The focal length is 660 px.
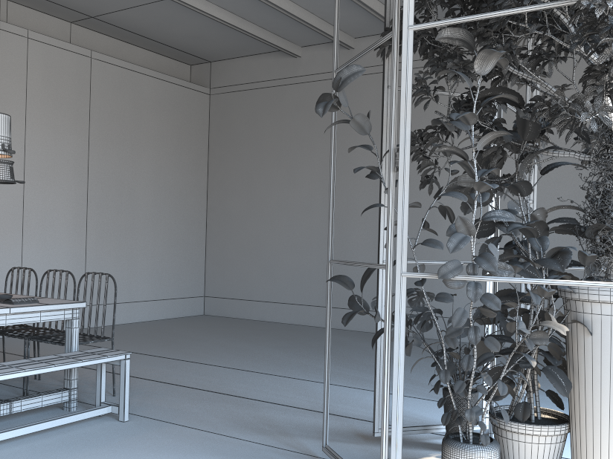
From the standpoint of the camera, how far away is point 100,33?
986 centimetres

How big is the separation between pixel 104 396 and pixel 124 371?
320mm

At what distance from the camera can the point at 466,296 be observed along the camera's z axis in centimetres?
881

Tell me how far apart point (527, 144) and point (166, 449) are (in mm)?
2788

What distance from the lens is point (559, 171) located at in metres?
8.25

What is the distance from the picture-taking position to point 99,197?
9289 mm

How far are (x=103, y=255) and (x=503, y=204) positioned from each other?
5.54m

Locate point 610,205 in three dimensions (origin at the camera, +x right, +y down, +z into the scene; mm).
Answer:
(1515, -120, 3319)

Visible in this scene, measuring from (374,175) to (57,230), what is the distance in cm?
650

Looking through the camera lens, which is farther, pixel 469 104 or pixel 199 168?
pixel 199 168

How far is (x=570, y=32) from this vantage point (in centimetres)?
326

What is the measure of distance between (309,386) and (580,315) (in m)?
2.99

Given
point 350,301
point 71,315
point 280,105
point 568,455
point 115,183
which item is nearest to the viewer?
point 350,301

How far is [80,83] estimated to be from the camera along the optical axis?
9007mm

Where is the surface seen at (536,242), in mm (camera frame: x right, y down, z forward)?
(1096, 62, 3159)

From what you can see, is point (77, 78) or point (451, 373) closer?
point (451, 373)

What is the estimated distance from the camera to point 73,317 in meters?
4.72

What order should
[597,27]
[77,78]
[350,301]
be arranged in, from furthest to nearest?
[77,78]
[350,301]
[597,27]

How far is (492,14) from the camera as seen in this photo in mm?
2817

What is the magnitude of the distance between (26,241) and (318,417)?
17.1ft

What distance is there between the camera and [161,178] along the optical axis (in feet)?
33.9

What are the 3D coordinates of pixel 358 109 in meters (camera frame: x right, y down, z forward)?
(0.76, -1.77, 9.77)

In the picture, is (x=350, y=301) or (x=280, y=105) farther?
(x=280, y=105)
